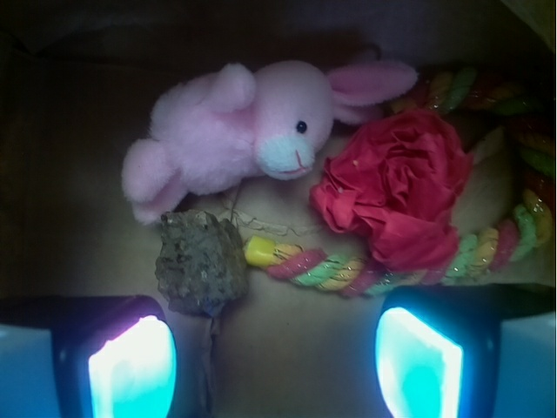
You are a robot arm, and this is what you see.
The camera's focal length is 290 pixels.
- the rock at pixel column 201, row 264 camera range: 10 centimeters
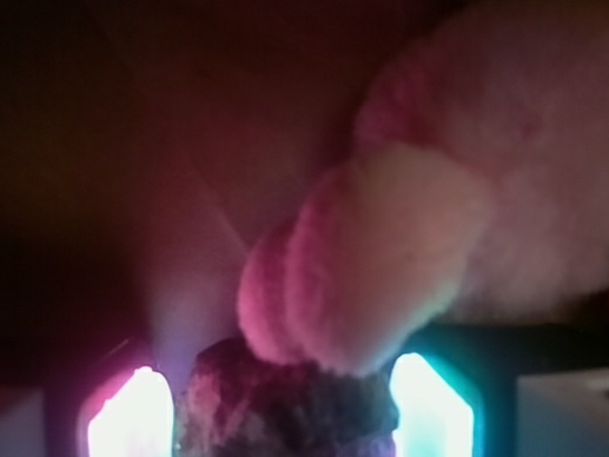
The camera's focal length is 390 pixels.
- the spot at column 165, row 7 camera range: 6 centimeters
